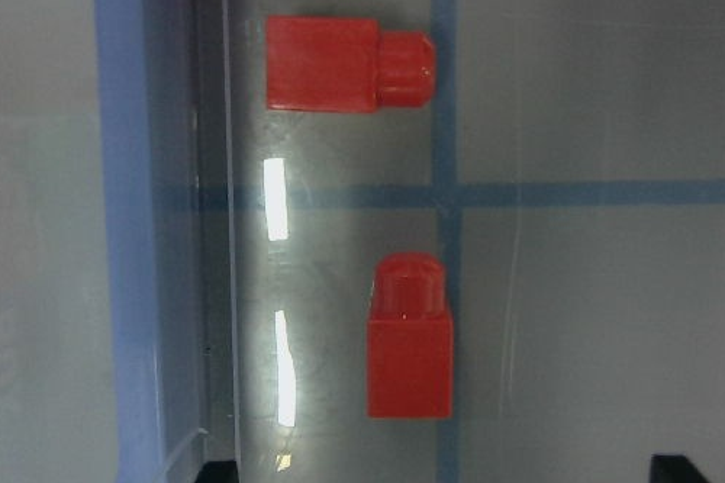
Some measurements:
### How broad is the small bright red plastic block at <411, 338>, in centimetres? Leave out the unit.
3.1

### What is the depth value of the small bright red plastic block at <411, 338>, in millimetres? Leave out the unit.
242

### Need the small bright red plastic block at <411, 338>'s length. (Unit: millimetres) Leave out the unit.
62

